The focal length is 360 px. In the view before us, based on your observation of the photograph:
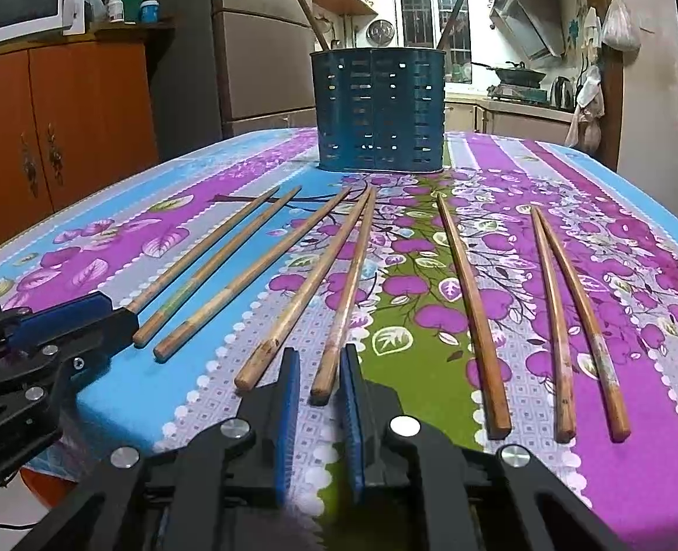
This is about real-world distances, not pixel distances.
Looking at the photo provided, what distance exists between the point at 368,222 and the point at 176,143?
3.447 ft

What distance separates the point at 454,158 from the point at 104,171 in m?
0.89

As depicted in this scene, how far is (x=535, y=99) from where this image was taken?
178.6 cm

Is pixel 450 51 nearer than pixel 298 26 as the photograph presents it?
No

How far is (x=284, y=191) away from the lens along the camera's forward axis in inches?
13.31

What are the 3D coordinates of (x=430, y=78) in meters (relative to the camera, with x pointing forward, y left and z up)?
(0.326, -0.098, 0.204)

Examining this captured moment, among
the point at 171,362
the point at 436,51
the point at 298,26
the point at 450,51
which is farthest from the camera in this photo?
the point at 450,51

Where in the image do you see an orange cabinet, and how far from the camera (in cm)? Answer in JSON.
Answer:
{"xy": [26, 137], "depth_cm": 55.3}

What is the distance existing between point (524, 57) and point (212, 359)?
3456 millimetres

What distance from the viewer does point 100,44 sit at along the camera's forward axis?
2.184 feet

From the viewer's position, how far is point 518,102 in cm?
182.5

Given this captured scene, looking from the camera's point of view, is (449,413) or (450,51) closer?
(449,413)

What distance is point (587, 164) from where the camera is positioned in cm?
49.2

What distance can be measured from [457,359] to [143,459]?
114 mm

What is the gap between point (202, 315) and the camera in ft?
0.52

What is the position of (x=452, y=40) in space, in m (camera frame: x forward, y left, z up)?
(2.935, -1.178, 2.355)

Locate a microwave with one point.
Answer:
(11, 0)

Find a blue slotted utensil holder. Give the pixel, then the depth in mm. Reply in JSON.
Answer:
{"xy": [380, 112], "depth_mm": 353}

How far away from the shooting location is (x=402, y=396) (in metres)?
0.12

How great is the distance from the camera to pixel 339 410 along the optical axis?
0.12m
